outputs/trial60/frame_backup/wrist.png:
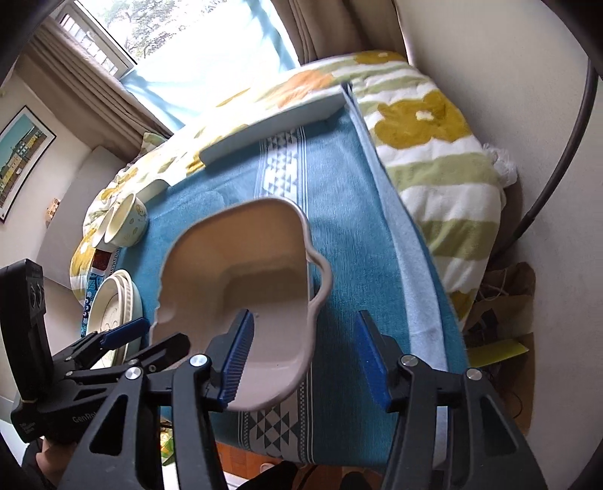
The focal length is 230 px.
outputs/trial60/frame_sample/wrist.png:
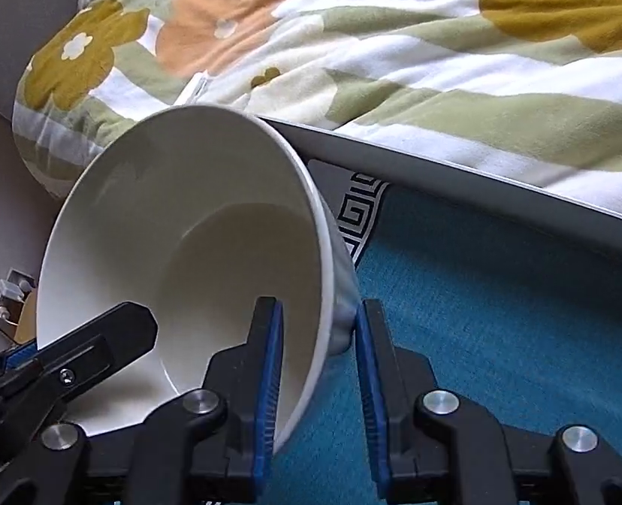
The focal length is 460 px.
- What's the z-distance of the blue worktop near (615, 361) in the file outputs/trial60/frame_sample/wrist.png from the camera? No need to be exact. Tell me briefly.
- 7 inches, roughly.
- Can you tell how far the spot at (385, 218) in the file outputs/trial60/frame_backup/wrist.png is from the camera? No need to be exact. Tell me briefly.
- 8 inches from the camera.
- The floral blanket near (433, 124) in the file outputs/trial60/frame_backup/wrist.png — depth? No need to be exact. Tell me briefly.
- It's roughly 16 inches from the lens.
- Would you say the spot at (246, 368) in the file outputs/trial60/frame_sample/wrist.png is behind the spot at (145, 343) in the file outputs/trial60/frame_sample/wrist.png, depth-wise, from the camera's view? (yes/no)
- No.
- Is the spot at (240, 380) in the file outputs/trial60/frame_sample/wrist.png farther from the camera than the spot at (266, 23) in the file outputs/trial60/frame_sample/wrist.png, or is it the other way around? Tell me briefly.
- The more distant is the spot at (266, 23) in the file outputs/trial60/frame_sample/wrist.png.
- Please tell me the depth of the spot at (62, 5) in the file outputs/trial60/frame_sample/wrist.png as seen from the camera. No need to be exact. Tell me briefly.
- Roughly 36 inches from the viewpoint.
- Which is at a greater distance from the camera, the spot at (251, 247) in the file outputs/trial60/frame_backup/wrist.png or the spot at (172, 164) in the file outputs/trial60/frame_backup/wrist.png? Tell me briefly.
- The spot at (172, 164) in the file outputs/trial60/frame_backup/wrist.png lies farther out.
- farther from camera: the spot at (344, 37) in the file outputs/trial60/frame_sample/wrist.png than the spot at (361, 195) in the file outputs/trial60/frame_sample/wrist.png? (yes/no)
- Yes.
